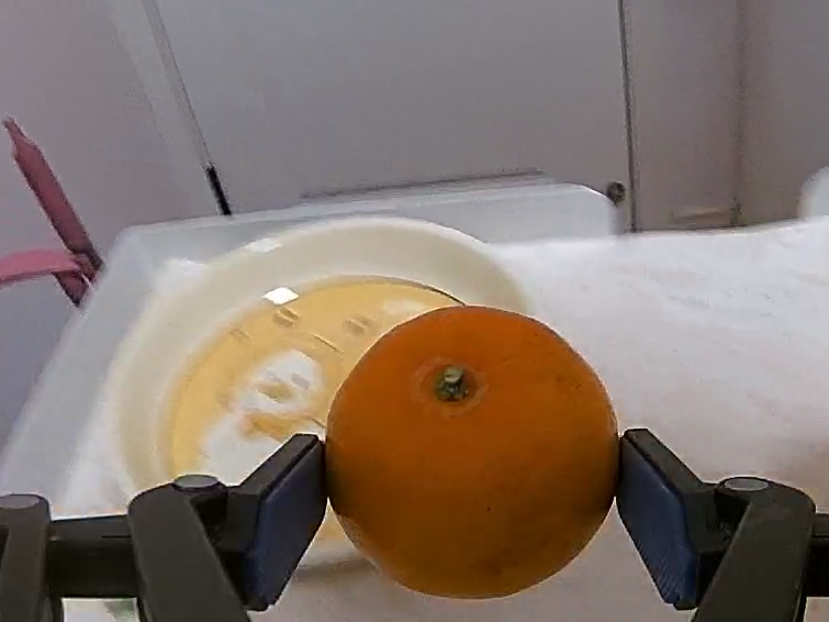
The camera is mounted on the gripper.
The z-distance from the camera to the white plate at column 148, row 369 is 372mm.
